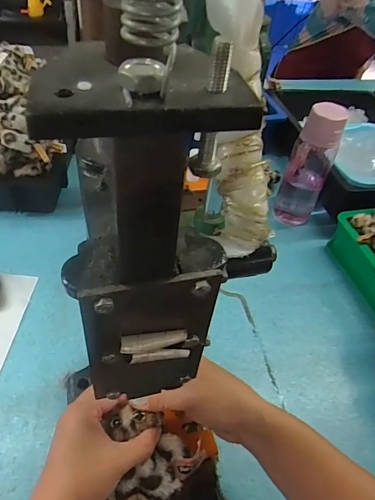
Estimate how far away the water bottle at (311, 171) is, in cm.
71.0
